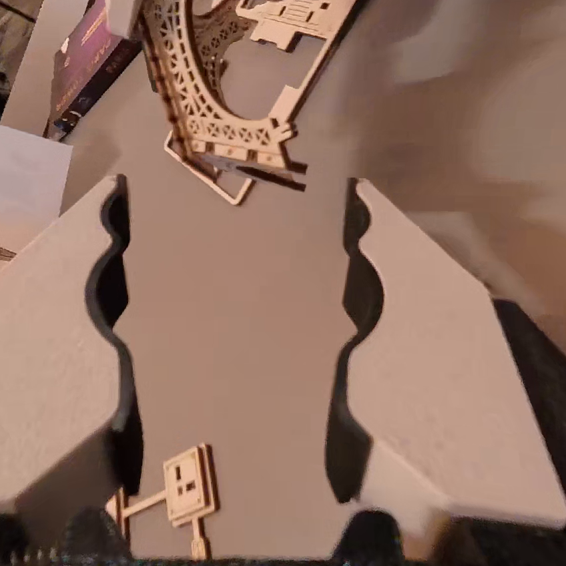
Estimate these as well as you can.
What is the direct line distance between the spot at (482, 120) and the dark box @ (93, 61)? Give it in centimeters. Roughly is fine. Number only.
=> 32
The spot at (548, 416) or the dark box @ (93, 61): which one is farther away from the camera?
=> dark box @ (93, 61)
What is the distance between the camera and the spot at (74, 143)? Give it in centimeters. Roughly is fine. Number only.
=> 41
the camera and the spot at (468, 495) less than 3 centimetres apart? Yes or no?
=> no
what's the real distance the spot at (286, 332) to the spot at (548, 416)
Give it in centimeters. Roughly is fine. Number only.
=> 14
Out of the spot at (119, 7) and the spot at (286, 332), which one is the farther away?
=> spot at (286, 332)
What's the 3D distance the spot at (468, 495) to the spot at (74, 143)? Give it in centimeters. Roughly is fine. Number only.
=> 42
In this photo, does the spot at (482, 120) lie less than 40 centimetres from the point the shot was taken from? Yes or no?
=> yes
